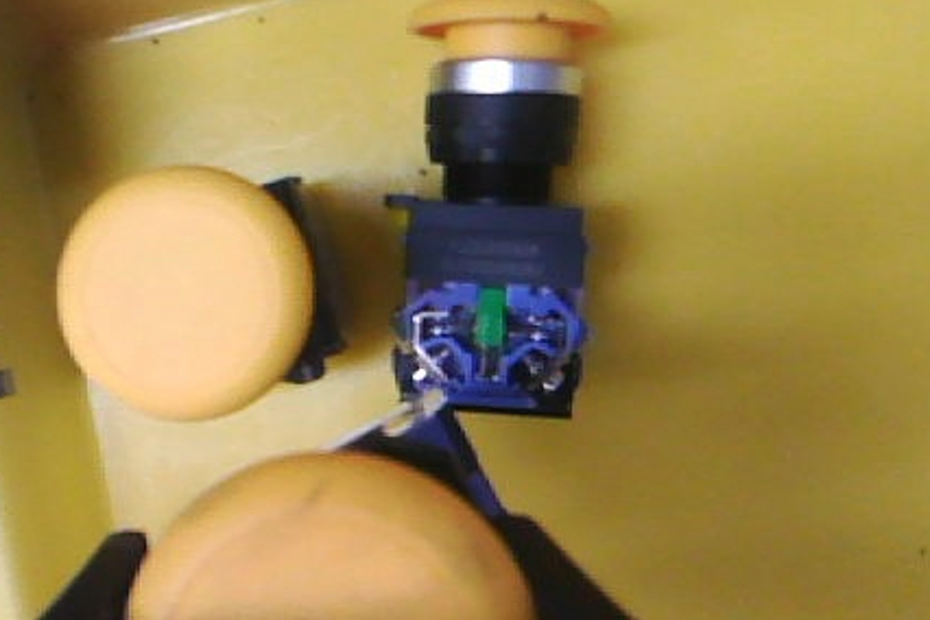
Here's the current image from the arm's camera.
From the yellow button located at (184, 276) to the yellow tray located at (782, 470): what is the 3D move in camera-relative left/right, up/down and forward/back?
A. left 4.5 in, up 1.5 in and forward 2.6 in B. left 4.5 in, down 1.5 in and forward 2.6 in C. right 4.5 in, down 1.5 in and forward 2.6 in D. right 4.5 in, up 1.5 in and forward 2.6 in

C. right 4.5 in, down 1.5 in and forward 2.6 in

With an aperture of 1 in, is the gripper too narrow for the yellow button located at (184, 276)?
A. No B. Yes

B. Yes

